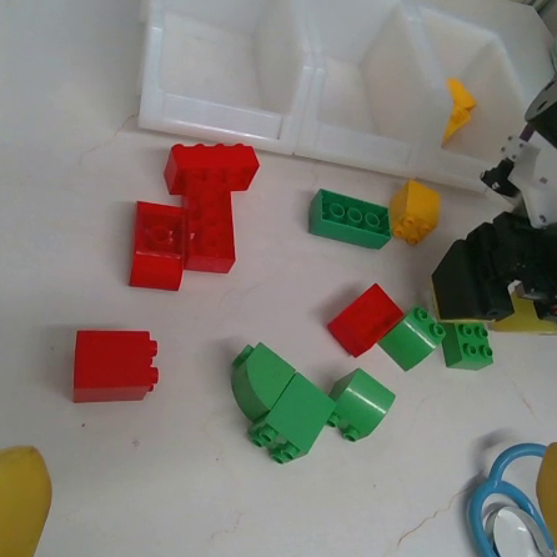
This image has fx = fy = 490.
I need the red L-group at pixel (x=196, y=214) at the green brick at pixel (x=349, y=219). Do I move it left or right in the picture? Right.
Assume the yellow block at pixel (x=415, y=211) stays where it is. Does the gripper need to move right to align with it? Yes.
